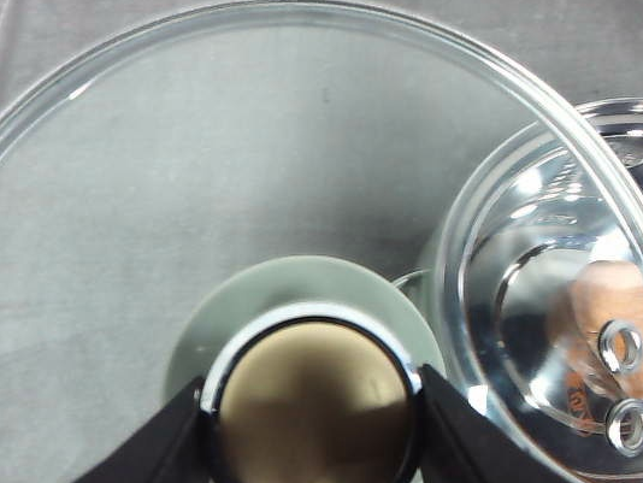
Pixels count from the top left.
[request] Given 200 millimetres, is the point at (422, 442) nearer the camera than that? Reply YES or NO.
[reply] YES
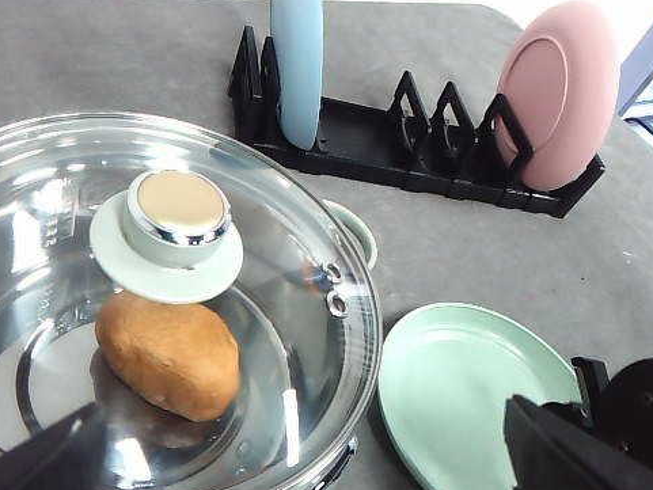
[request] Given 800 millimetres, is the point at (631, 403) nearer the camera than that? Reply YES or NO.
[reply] YES
